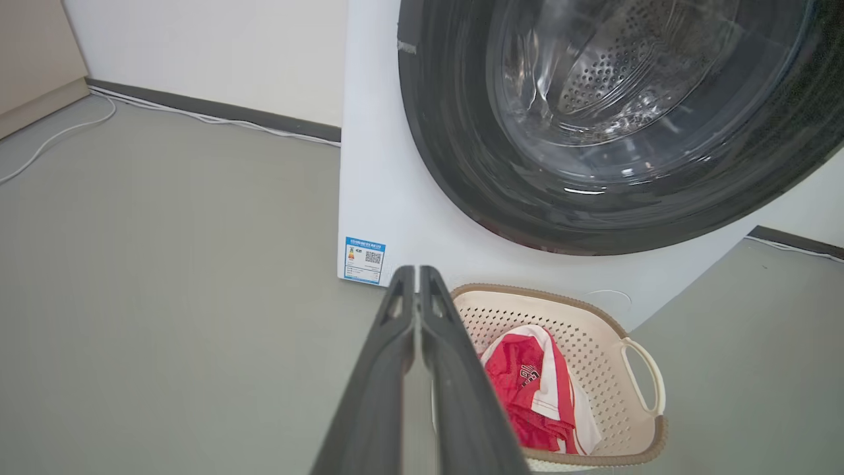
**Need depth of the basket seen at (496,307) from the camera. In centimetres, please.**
53.1 centimetres

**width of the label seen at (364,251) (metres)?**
0.071 metres

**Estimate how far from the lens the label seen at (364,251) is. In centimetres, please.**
59.5 centimetres

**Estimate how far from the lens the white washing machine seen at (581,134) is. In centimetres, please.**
42.2 centimetres

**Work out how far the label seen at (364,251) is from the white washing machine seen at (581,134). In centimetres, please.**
39.0 centimetres

